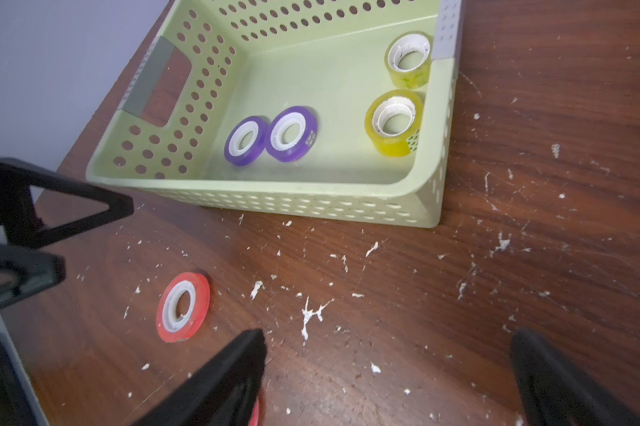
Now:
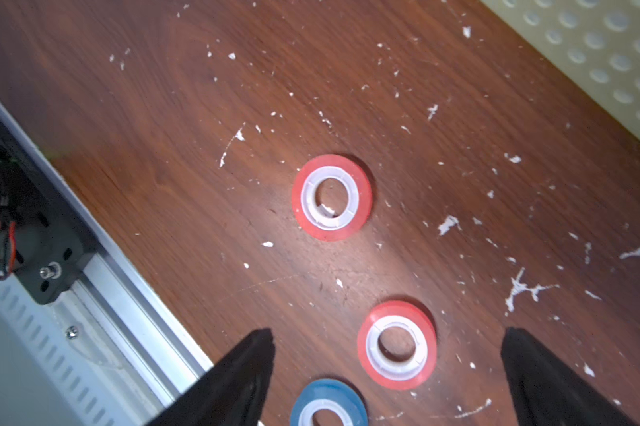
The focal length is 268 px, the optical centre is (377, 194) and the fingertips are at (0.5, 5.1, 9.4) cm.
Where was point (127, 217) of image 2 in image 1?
[61, 392]
